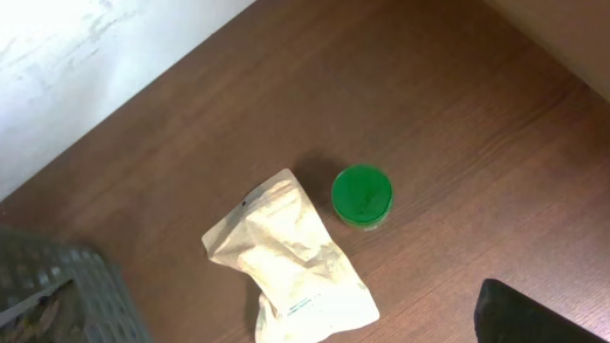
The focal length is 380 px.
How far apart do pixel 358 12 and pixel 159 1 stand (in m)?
0.29

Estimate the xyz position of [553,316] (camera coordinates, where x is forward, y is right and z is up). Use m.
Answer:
(0.075, 0.047, -0.027)

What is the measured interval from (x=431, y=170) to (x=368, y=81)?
0.15 metres

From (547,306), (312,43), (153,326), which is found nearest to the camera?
(547,306)

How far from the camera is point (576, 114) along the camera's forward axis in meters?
0.48

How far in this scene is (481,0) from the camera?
54.4 cm

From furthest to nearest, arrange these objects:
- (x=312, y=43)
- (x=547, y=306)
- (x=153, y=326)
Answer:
(x=312, y=43)
(x=153, y=326)
(x=547, y=306)

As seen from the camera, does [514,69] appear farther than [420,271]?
Yes

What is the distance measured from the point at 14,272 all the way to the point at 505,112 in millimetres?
574

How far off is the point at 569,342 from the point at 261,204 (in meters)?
0.44

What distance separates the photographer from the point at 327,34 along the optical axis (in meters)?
0.57

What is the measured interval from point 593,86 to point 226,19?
518mm

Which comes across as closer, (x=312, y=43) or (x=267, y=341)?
(x=267, y=341)

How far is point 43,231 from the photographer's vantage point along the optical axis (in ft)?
1.88

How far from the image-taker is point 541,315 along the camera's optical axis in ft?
0.25

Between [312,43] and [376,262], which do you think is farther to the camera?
[312,43]

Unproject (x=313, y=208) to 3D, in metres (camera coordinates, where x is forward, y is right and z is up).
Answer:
(0.490, 0.010, -0.048)

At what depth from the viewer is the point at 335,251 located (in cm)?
47.8

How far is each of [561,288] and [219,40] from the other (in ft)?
1.87

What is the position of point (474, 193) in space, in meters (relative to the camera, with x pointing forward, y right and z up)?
(0.481, 0.208, -0.027)

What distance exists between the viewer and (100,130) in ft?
1.98

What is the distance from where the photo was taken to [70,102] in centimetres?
53.9

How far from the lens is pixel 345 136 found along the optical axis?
0.53 meters
